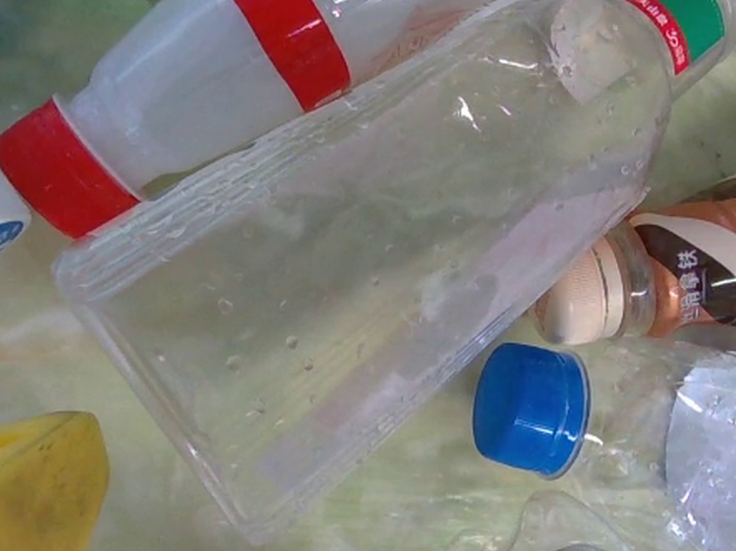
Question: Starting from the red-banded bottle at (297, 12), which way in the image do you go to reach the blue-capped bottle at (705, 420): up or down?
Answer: Down

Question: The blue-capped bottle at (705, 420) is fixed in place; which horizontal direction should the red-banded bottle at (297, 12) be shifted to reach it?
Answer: Right

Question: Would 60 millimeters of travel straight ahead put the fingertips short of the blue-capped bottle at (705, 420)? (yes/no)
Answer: No

